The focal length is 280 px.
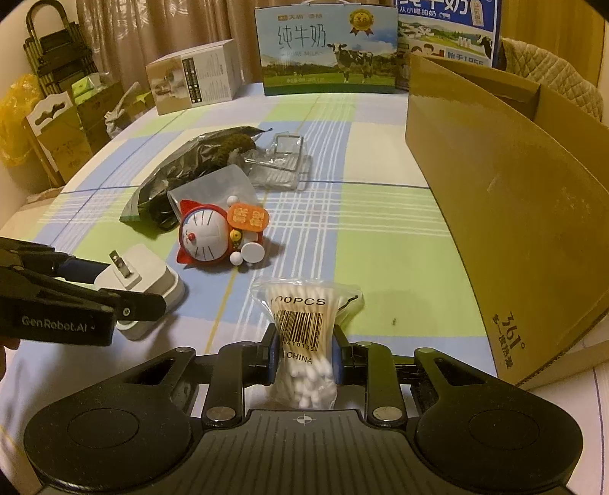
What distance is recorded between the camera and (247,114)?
1.479ft

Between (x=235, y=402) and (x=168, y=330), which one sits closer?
(x=235, y=402)

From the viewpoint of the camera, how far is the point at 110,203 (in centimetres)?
31.0

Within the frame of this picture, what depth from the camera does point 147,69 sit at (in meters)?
0.435

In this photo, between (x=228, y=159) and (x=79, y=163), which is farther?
(x=79, y=163)

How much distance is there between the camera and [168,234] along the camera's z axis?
255 mm

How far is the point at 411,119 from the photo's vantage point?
30.2cm

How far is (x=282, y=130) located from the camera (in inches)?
15.31

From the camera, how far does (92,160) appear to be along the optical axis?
0.425 metres

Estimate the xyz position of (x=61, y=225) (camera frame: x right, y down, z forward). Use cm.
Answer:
(-34.4, -5.6, 29.6)

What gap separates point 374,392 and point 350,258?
15.7 cm

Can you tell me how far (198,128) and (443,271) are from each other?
1.456 feet

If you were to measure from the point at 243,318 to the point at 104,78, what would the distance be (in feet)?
5.032

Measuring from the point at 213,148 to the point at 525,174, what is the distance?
0.894 feet

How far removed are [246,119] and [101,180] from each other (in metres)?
0.263

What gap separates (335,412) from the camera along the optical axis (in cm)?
6.0

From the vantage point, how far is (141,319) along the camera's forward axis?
152 mm

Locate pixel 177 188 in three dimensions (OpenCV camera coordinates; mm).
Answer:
(-116, -70, 240)

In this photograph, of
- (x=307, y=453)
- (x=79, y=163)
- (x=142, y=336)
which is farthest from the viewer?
(x=79, y=163)

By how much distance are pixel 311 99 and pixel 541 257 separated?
19.59 inches

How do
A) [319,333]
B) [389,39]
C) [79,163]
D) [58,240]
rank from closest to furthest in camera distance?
[319,333] < [58,240] < [389,39] < [79,163]

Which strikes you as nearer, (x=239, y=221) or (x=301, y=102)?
(x=239, y=221)

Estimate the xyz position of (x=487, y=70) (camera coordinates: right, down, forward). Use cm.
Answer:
(23.2, -24.4, 24.1)
